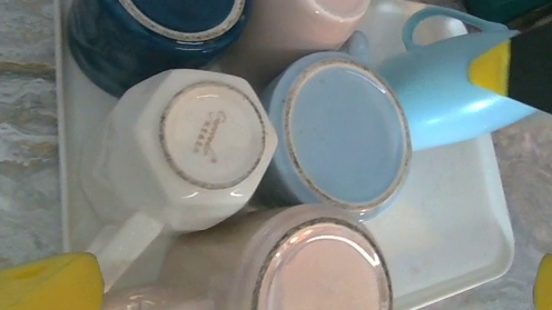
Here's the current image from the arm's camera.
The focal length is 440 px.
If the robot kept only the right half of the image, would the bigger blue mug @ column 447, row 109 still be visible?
Yes.

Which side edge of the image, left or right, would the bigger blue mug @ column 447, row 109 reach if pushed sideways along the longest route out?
Left.

